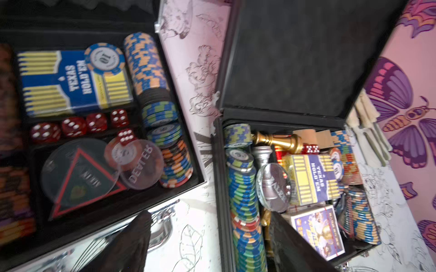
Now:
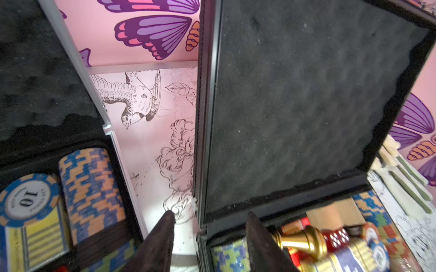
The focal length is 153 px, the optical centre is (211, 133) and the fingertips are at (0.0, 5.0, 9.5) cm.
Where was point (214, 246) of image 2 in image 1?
[226, 125]
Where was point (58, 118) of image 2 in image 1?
[126, 5]
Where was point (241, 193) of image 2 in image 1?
[249, 99]
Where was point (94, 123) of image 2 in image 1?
[149, 18]
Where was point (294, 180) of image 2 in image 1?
[289, 107]
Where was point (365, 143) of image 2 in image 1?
[346, 95]
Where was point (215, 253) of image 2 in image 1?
[227, 129]
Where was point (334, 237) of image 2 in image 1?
[309, 148]
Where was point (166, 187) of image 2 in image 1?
[192, 90]
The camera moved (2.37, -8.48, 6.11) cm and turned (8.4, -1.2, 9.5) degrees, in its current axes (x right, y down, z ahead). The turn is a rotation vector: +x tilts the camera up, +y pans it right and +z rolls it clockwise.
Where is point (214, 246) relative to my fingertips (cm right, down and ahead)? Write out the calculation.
In image 1: (226, 125)
Lens distortion: small
Without the rotation = (226, 125) rotated by (-8.4, 1.2, -9.5) degrees = (230, 145)
Shift in y = 145 − 246 = -101 px
Pixels from centre = 145 − 133 = 12 px
Depth = (focal length × move down − pixels from centre × move ahead) ÷ shift = (153 × (-8.48) − 12 × 6.11) ÷ (-101) = (-1297.44 − 73.32) ÷ (-101) = -1370.76 ÷ (-101) = 13.6 cm
Right of the camera ≈ 0.3 cm
Down from the camera ≈ 9.5 cm
From the fingertips = (right, down, depth) − fingertips = (0.3, 9.5, 13.6) − (0.0, 5.0, 9.5) = (0.3, 4.5, 4.1) cm
Would closing now pinch that exact spot? no
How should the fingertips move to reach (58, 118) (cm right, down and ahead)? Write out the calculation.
In image 1: (126, 5)
Lens distortion: small, but non-square pixels can throw off triangulation
Estimated depth ≈ 14.0 cm
Right of the camera ≈ -14.0 cm
Down from the camera ≈ -1.2 cm
From the fingertips = (right, down, depth) − fingertips = (-14.0, -1.2, 14.0) − (0.0, 5.0, 9.5) = (-14.0, -6.2, 4.5) cm
Would closing now pinch that exact spot? no
